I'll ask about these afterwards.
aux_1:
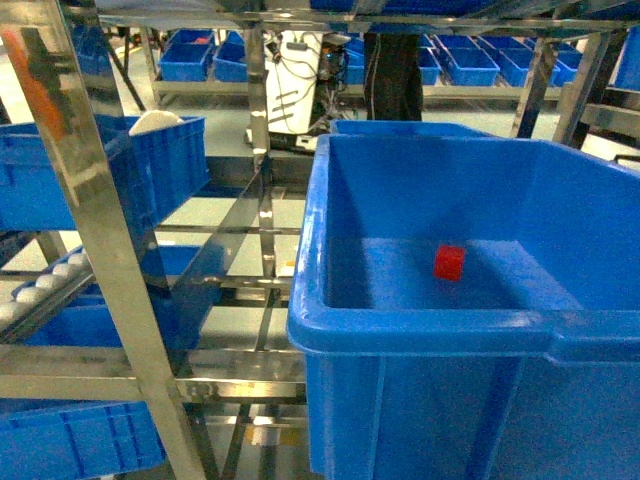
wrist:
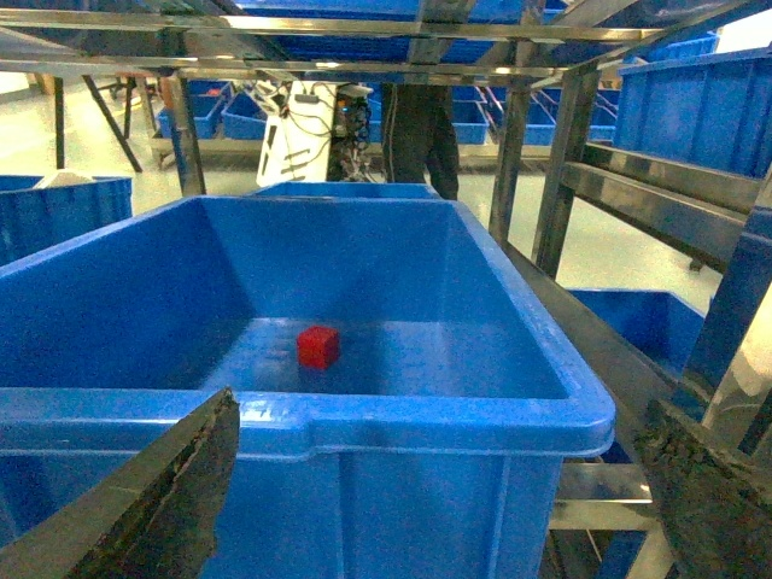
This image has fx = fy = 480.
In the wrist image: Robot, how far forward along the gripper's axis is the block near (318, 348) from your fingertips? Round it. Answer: approx. 0.36 m
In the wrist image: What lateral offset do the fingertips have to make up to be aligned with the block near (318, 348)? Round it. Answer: left: 0.10 m
